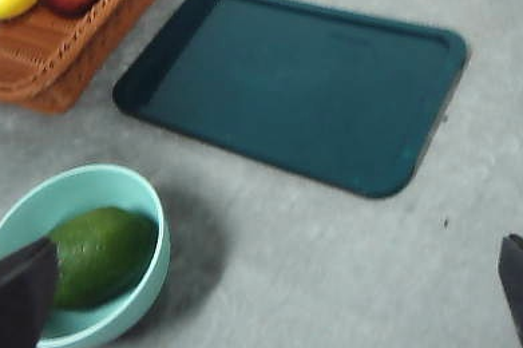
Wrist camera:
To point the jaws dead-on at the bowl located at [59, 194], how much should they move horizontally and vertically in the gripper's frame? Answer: 0.151 m left / 0.133 m down
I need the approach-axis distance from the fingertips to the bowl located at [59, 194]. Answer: roughly 0.264 m
